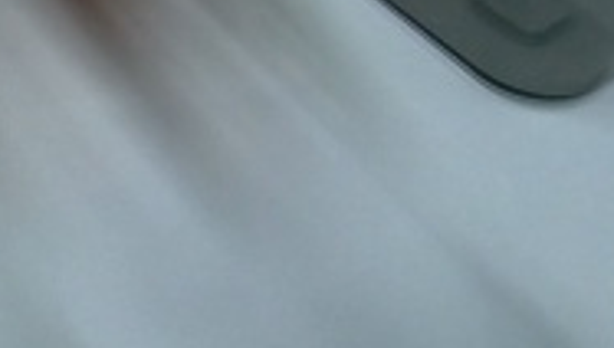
Question: How do the surface at [366, 14] and the surface at [47, 100] compare, which is closer to the camera?
Answer: surface at [47, 100]

Question: What's the depth to the surface at [109, 165] (cm)? Roughly is fine. Number only.
Answer: 16

Question: How far does the surface at [182, 126] lie from the point of view of this shot (cm)? Roughly is fine. Number only.
Answer: 17

Question: Please give distance of the surface at [553, 310] from the surface at [467, 34]. (in cm) Roughly is fine. Number only.
Answer: 8

Question: More than 30 centimetres between the camera and the surface at [467, 34]? True or false?
Answer: false

Question: How far off is the surface at [280, 274] from whoever took this picture (cm)? Roughly is fine. Number only.
Answer: 15

Question: Now find how far the surface at [280, 274] is from the surface at [182, 126]. (in cm) Roughly is fine. Number only.
Answer: 5

